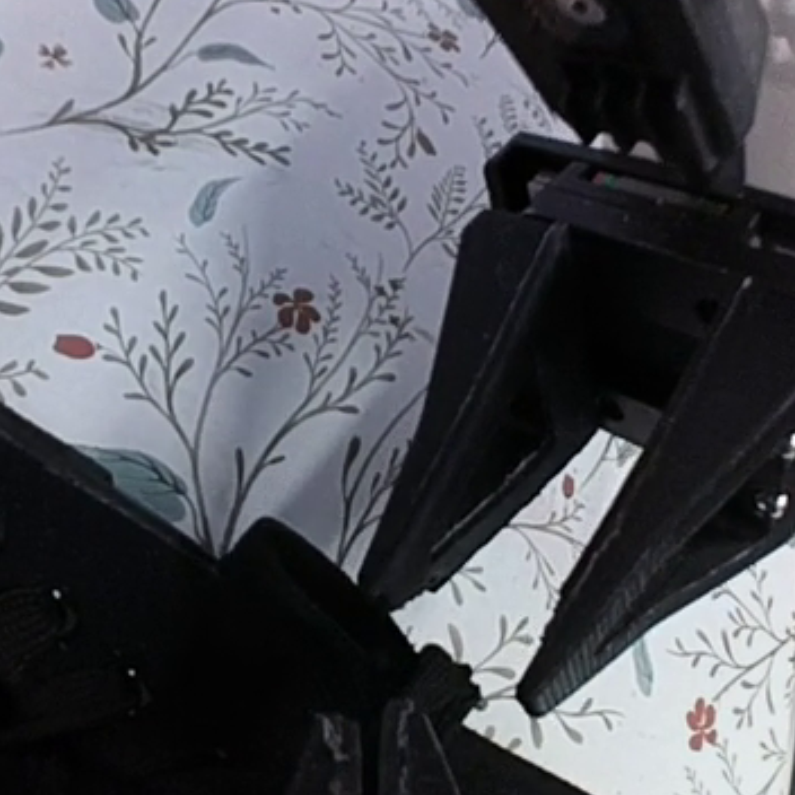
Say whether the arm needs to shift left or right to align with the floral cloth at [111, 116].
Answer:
left
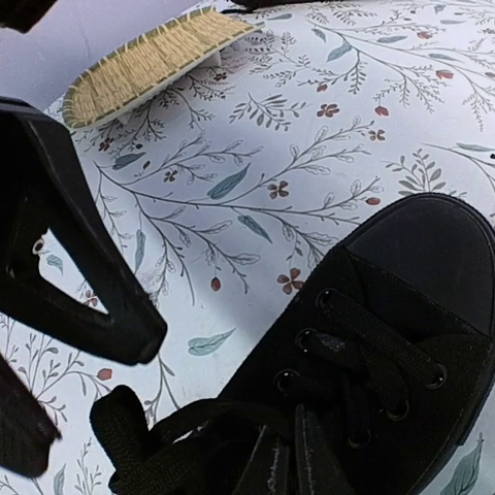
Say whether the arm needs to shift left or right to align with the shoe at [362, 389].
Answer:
right
